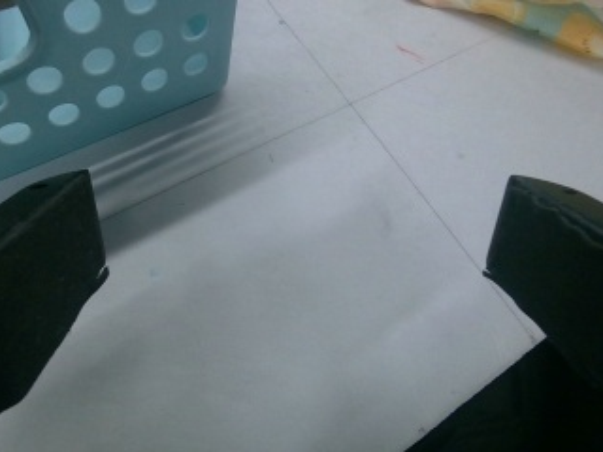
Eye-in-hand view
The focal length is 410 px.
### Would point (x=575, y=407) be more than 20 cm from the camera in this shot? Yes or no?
no

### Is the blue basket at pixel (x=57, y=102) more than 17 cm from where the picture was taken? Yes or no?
no

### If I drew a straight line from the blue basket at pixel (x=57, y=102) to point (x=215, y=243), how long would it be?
approximately 6.3 cm

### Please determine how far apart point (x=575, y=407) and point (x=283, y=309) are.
approximately 9.5 cm

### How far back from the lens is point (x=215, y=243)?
approximately 13.4 cm

